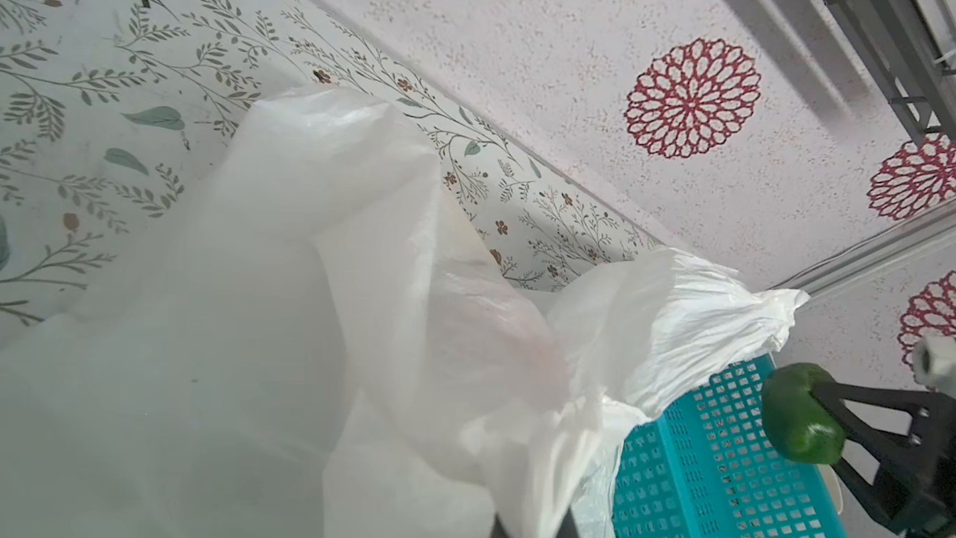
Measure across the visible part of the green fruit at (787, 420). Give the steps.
Real size ≈ 4.8 cm
Opposite edges: (762, 426), (827, 411)
Size in the image = √((827 − 762)² + (426 − 411)²) = 67 px
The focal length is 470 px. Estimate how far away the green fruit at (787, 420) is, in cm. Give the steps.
Distance = focal length × real size / size in the image = 470 × 4.8 / 67 = 33.7 cm
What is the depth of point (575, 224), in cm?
61.0
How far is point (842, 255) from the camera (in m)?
0.859
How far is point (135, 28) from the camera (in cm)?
33.3
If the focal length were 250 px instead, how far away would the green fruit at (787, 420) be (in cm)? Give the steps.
Distance = focal length × real size / size in the image = 250 × 4.8 / 67 = 17.9 cm
